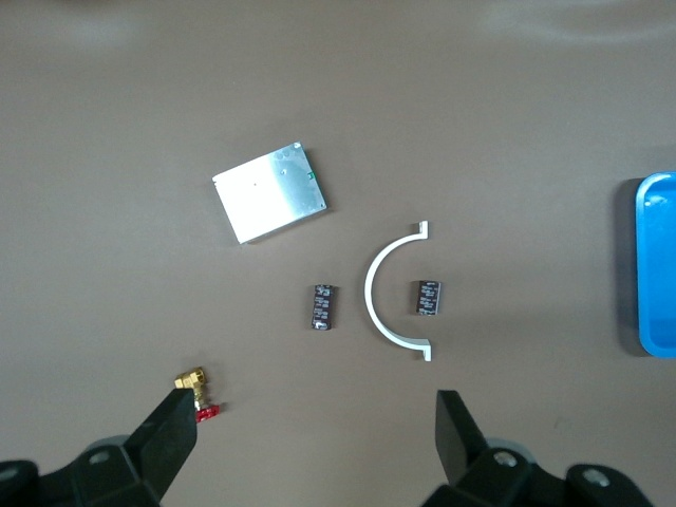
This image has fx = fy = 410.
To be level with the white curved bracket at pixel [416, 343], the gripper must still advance 16 inches.
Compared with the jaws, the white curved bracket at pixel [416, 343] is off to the right.
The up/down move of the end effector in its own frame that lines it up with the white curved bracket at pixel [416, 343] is 4 inches down.
